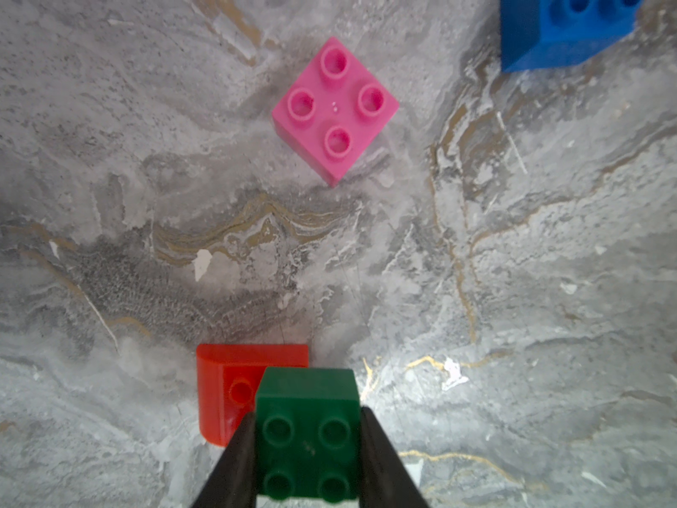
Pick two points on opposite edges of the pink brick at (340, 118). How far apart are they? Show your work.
Actual size ≈ 3.1 cm
Edge pixels: (295, 81), (370, 142)
Apparent size = √((370 - 295)² + (142 - 81)²) = 97 px
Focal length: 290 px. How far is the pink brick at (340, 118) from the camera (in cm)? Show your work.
Distance from the camera = focal length × actual size / apparent size = 290 × 3.1 / 97 = 9.3 cm
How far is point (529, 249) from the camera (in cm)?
12.0
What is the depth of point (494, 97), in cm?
11.3
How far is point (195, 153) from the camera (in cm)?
11.4
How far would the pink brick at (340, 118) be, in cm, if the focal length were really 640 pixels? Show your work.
Distance from the camera = focal length × actual size / apparent size = 640 × 3.1 / 97 = 20.5 cm
